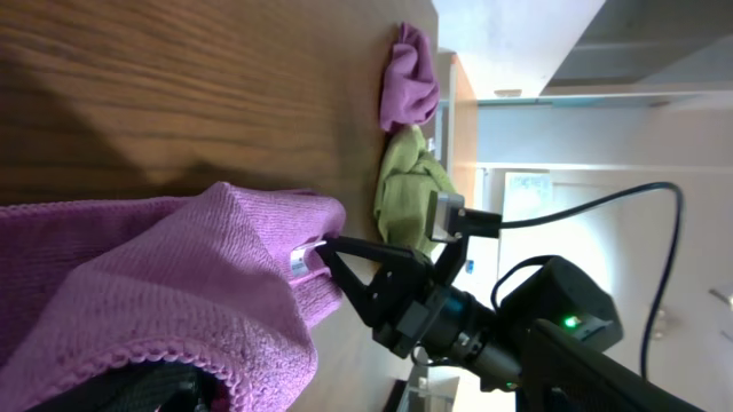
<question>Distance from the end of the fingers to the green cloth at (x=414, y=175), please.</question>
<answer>17.7 inches</answer>
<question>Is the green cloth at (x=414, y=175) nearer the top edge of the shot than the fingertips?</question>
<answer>yes</answer>
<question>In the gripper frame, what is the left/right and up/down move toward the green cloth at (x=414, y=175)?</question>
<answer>right 2.5 inches; down 4.8 inches</answer>
